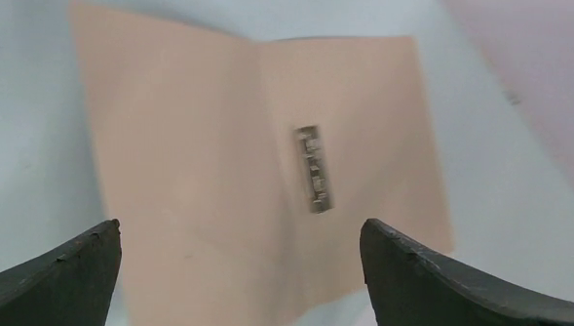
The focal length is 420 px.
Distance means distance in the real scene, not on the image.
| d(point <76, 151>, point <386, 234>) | 32cm. |
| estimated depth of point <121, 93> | 39cm. |
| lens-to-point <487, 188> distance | 66cm. |
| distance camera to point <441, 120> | 62cm. |
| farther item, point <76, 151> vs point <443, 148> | Point <443, 148>. |
